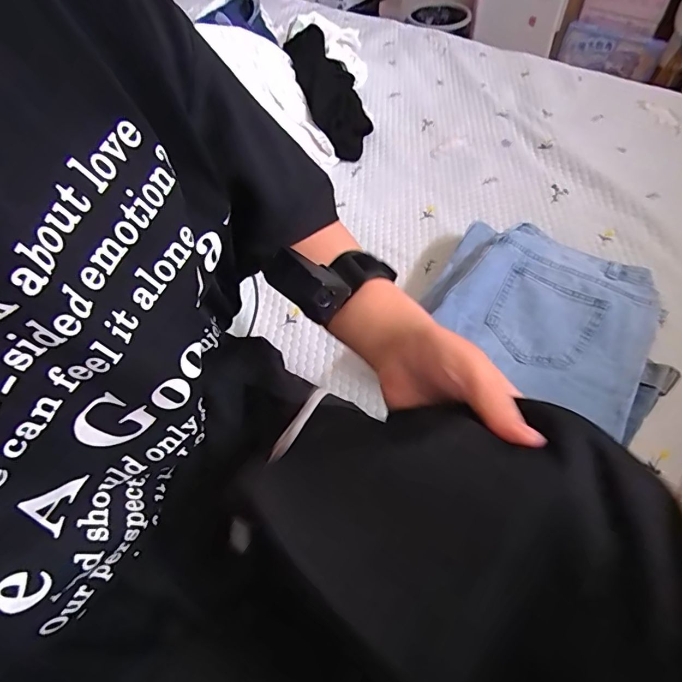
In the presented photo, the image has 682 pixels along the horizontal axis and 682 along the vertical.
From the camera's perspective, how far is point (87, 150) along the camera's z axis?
20.2cm

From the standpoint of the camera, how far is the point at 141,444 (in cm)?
28.1

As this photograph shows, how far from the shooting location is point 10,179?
178 mm

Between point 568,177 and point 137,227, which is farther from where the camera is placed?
point 568,177

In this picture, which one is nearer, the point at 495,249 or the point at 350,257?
the point at 350,257

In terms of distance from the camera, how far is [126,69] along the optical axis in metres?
0.209

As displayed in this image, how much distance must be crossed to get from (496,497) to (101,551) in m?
0.235

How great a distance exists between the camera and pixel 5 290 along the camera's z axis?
18.0 centimetres

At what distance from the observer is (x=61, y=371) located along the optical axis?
219mm

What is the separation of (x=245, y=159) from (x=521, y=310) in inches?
15.16

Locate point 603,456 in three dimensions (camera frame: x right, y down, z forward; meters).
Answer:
(0.123, 0.054, 0.206)

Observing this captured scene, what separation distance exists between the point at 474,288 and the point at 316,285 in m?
0.320

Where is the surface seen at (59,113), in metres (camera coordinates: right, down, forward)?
(-0.122, -0.099, 0.190)

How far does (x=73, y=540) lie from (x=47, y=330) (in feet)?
0.461

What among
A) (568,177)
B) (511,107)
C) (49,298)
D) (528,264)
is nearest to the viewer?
(49,298)

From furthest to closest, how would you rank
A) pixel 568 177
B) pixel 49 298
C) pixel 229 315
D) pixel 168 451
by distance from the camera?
pixel 568 177
pixel 229 315
pixel 168 451
pixel 49 298

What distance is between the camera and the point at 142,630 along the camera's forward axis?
330 millimetres

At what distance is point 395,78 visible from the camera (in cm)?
99.1

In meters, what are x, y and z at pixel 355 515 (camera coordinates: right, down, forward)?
(0.007, 0.090, 0.225)

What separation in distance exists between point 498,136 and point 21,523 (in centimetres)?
93.7

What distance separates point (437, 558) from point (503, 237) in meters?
0.487

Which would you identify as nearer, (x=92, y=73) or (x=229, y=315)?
(x=92, y=73)

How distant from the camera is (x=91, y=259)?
21.1cm
